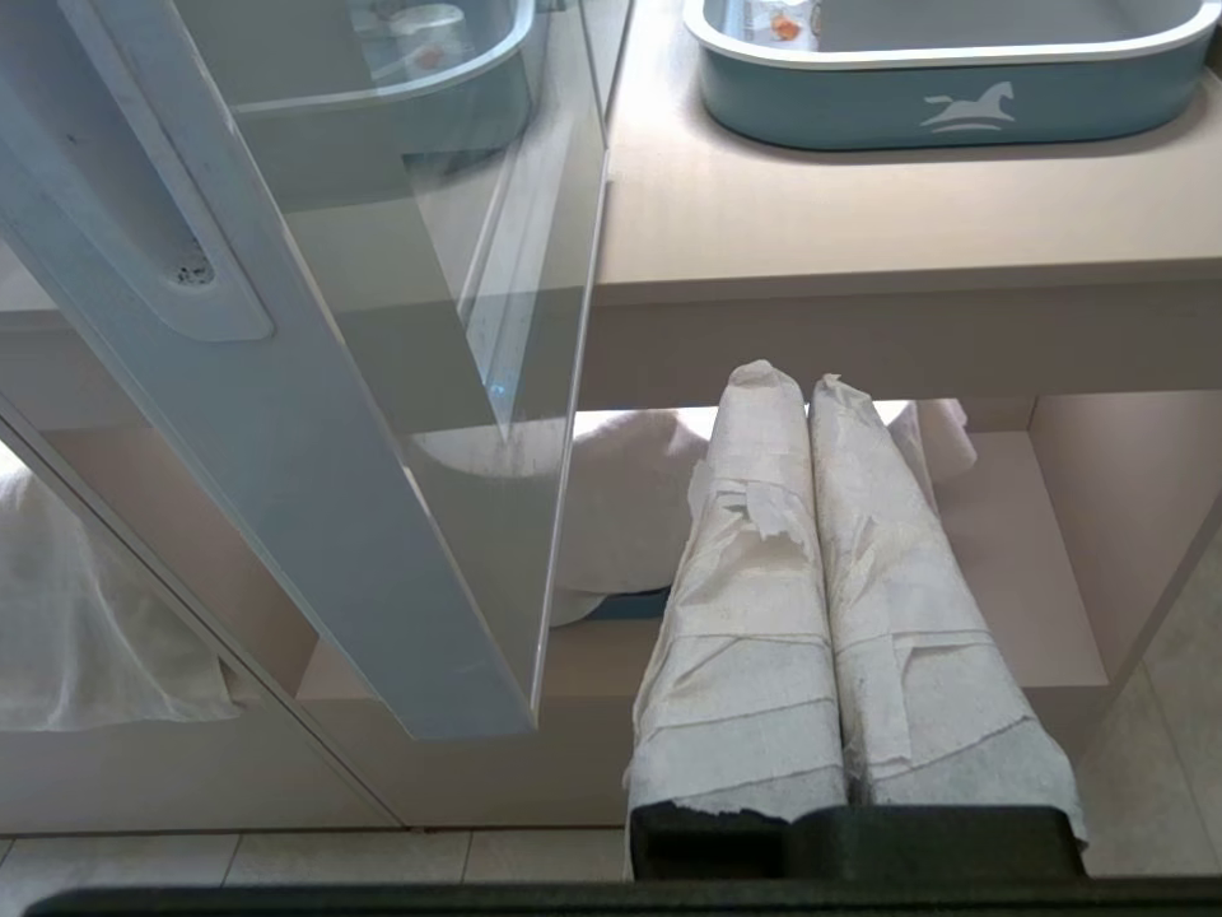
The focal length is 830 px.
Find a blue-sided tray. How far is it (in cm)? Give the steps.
Location: (946, 77)
Edge pixels: (698, 75), (1200, 75)
Span in pixels = 1200 - 698 = 502 px
Actual span ~ 31.7 cm
Distance from the camera = focal length * actual span / span in pixels = 830 * 31.7 / 502 = 52.4 cm
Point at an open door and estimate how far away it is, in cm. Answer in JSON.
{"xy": [233, 383], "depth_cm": 15.1}
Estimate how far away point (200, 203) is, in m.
0.121
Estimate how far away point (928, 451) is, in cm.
78.0
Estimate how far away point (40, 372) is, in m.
0.505
